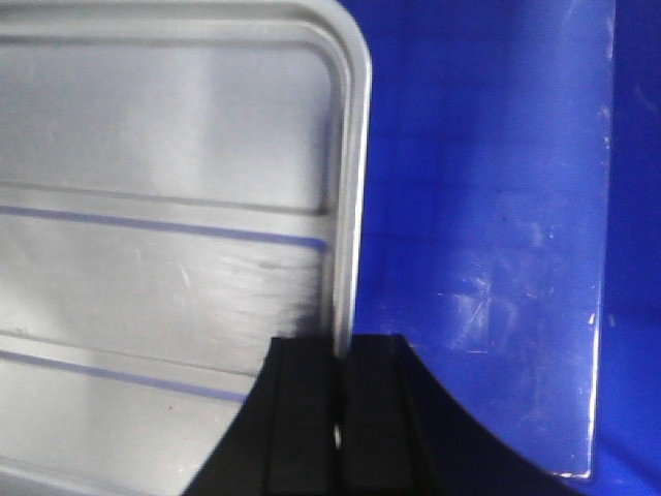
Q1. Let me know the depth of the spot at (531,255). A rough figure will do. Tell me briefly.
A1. Close to 11 inches.

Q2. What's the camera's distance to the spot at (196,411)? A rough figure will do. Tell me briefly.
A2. It's about 6 inches away.

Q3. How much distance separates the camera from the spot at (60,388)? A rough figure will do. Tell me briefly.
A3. Around 6 inches.

